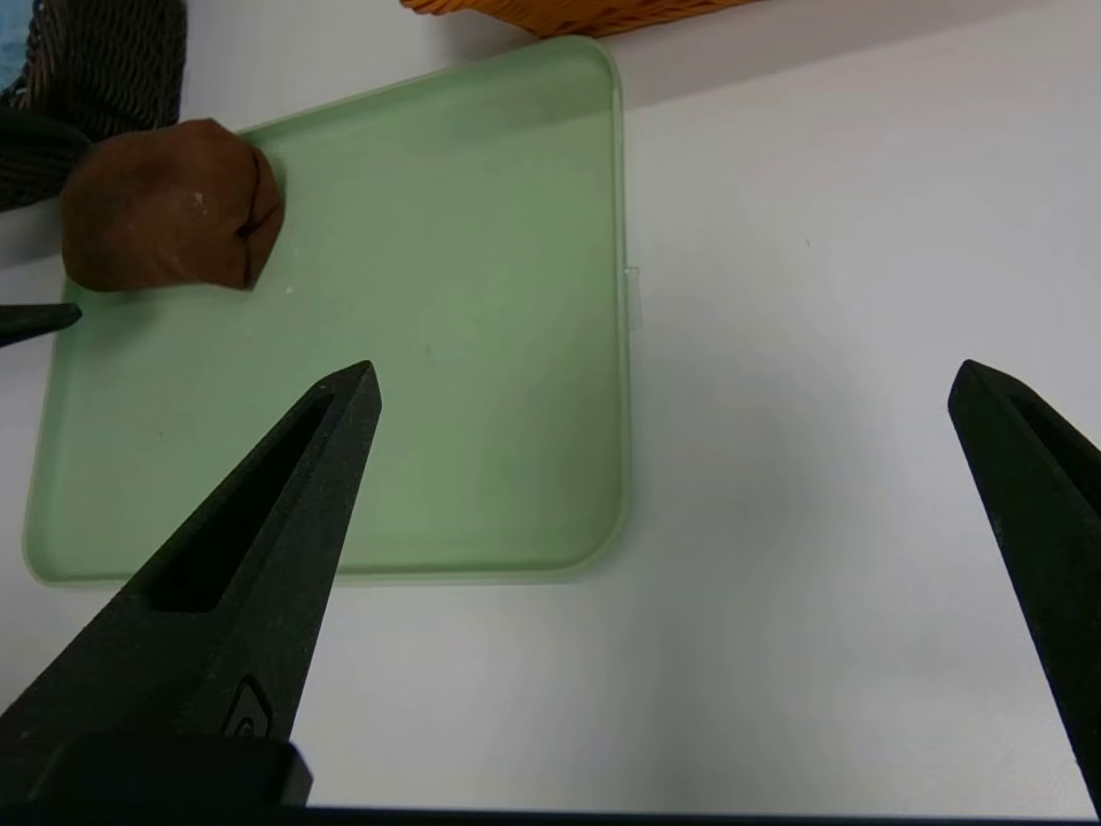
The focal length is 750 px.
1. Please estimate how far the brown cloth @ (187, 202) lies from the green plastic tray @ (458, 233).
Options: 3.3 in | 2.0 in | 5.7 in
5.7 in
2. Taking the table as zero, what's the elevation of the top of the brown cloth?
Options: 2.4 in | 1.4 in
2.4 in
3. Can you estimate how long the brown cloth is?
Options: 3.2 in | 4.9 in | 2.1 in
4.9 in
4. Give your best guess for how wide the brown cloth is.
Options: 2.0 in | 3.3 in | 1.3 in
3.3 in
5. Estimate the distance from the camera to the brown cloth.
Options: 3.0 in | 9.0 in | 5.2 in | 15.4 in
15.4 in
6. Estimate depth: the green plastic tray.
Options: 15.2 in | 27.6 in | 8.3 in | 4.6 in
15.2 in
